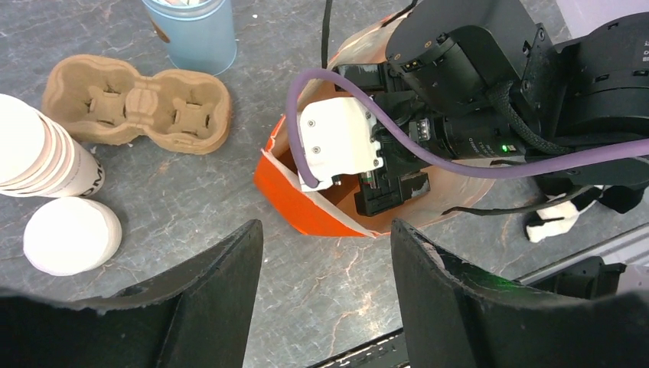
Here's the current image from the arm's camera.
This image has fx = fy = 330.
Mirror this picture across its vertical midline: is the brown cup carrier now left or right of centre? right
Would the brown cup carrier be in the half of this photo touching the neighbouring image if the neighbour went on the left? yes
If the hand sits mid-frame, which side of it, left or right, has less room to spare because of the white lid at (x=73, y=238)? left
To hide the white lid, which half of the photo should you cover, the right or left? left
